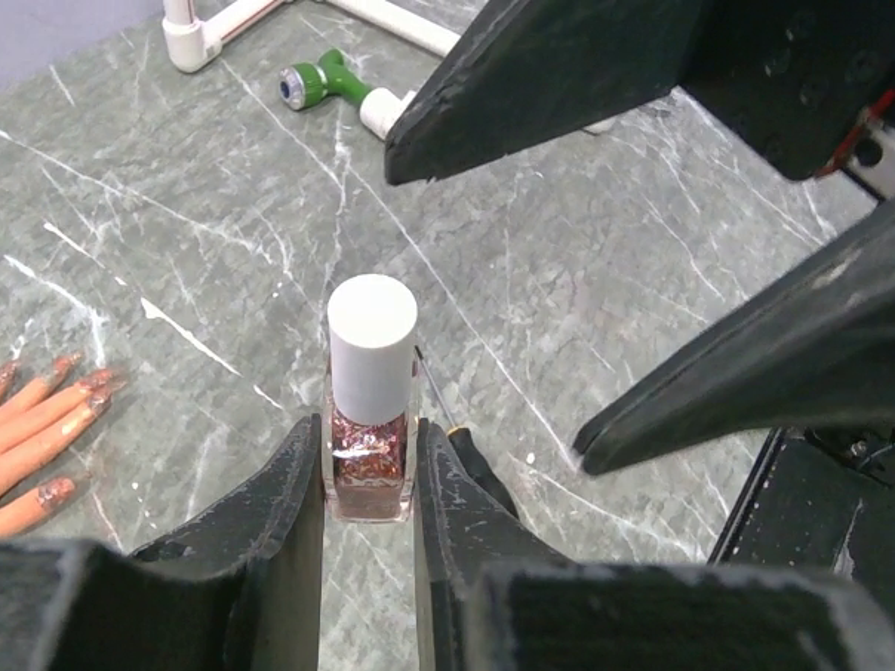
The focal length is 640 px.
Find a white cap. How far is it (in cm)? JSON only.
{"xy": [372, 310], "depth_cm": 10.9}
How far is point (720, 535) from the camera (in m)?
0.437
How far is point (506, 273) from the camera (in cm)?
53.6
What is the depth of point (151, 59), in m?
0.624
